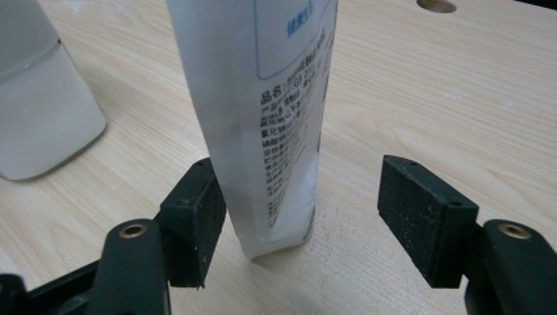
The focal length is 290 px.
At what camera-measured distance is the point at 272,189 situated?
0.078 metres

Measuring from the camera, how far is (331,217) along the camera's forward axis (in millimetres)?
167

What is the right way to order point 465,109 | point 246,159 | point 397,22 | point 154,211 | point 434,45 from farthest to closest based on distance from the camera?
1. point 397,22
2. point 434,45
3. point 465,109
4. point 154,211
5. point 246,159

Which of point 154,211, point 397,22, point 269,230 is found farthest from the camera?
point 397,22

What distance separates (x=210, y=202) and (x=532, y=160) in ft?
0.763

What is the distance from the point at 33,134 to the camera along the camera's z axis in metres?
0.162

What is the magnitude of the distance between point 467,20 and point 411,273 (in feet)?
1.100

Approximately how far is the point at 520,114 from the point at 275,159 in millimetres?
260

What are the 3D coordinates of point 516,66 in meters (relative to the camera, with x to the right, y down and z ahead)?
(0.234, -0.089, 0.278)

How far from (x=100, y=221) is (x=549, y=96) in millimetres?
361

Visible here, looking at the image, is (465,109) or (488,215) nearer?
(488,215)

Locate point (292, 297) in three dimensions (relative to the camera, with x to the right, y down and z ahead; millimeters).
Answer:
(7, 69, 140)

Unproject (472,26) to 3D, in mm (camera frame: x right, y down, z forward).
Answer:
(226, -151, 329)

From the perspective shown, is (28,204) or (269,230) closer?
(269,230)

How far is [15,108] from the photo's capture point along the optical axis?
14.9 cm

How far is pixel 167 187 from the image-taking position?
17.7 cm

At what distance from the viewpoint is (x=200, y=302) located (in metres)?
0.137

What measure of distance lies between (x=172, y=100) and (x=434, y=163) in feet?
0.658

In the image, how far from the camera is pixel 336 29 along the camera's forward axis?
1.030 ft

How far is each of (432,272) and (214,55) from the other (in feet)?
0.243

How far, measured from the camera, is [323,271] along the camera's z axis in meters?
0.148

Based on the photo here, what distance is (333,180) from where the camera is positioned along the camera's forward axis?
0.183 metres

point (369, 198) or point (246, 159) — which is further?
point (369, 198)
